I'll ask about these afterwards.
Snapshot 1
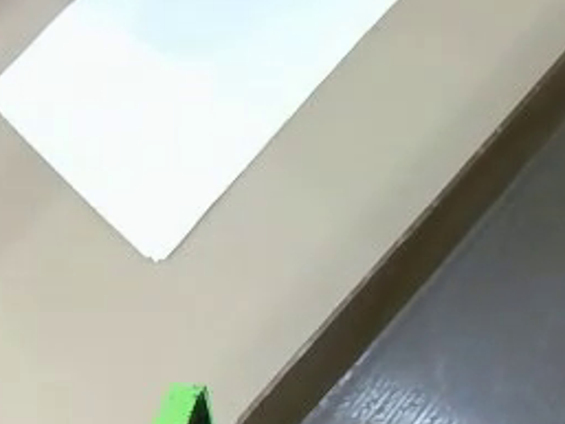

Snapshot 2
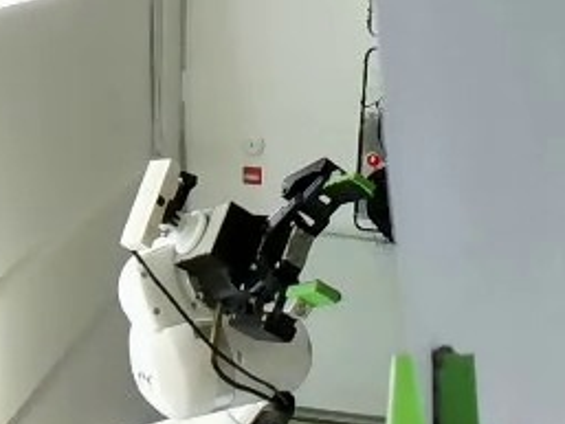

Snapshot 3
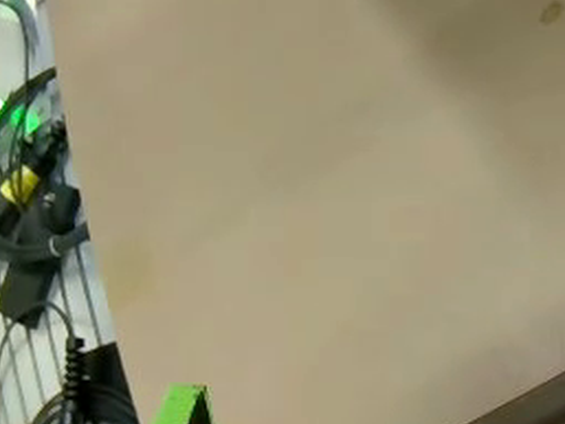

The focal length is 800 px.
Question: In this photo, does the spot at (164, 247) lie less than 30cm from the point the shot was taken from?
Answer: no

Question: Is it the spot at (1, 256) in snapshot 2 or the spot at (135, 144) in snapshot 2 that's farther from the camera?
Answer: spot at (135, 144) in snapshot 2

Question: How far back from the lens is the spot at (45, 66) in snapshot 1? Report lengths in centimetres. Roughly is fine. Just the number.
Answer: 57

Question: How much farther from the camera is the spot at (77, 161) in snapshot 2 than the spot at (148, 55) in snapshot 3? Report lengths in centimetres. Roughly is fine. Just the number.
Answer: 311

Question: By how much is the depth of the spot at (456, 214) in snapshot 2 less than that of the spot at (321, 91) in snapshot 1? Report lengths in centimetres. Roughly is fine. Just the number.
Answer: 36

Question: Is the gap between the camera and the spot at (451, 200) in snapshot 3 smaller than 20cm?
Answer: no

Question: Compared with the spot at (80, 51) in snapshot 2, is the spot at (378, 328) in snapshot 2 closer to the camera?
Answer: no

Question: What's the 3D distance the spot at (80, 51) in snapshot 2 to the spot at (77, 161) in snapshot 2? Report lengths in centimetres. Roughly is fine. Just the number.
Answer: 52

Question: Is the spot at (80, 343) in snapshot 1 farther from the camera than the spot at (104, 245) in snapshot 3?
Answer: no

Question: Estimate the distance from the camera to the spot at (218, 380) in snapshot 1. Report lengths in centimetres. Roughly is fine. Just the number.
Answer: 44

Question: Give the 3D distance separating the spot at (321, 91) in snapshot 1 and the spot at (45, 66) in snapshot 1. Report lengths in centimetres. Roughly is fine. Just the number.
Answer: 22

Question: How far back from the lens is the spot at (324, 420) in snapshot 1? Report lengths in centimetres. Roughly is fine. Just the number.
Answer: 41

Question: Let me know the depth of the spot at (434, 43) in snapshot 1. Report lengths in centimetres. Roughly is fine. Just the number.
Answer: 49

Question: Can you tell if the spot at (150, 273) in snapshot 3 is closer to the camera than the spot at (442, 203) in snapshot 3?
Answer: no

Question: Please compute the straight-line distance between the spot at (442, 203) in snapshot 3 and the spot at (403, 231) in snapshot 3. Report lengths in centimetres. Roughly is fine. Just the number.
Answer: 3

